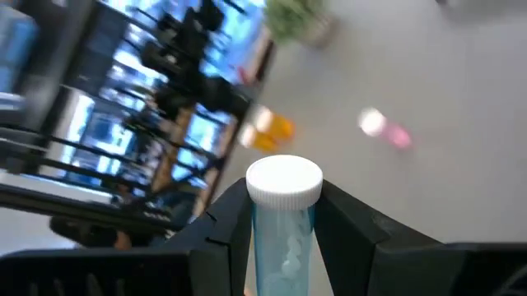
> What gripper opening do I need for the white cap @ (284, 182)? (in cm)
2.6
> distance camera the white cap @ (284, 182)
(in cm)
8.9
